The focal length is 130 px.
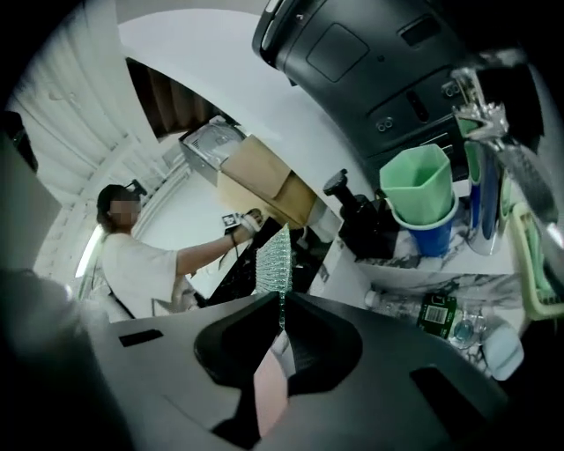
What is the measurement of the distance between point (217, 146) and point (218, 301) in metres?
1.389

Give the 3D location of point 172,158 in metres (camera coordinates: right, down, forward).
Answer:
(-2.069, -1.269, 1.942)

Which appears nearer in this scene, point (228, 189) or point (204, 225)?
point (228, 189)

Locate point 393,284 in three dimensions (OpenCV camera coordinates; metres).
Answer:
(0.201, 0.105, 0.186)

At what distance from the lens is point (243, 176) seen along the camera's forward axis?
0.505 metres

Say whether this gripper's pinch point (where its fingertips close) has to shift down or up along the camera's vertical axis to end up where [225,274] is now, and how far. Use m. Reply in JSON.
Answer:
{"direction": "down", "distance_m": 0.165}

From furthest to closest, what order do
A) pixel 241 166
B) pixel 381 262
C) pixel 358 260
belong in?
pixel 241 166 > pixel 358 260 > pixel 381 262

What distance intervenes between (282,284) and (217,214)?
116.83 inches

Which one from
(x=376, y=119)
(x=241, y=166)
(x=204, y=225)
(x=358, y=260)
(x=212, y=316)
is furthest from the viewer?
(x=204, y=225)

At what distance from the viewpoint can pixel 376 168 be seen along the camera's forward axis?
43.7 cm

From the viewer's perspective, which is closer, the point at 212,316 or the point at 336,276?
the point at 212,316

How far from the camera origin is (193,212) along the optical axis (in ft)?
8.339

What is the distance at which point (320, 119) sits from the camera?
59.1 cm

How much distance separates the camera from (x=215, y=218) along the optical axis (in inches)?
106.02

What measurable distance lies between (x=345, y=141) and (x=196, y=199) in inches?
116.52

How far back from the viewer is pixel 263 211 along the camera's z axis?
26.39 inches

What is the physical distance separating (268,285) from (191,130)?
172.5cm

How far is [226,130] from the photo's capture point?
1238 mm

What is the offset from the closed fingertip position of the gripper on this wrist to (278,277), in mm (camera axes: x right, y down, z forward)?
(5, -5, 12)

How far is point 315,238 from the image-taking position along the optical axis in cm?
123.3

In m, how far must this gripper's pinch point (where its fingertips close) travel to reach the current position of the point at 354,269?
0.180

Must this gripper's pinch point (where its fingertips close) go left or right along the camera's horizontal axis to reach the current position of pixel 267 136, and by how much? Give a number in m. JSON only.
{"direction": "left", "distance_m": 0.052}

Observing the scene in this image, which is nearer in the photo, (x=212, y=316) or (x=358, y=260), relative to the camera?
(x=212, y=316)

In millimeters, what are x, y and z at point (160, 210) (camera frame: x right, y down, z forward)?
(-2590, -320, 2270)

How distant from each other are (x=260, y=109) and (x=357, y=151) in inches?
17.30

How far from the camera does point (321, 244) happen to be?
1103mm

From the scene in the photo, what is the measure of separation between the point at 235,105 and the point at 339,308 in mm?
682
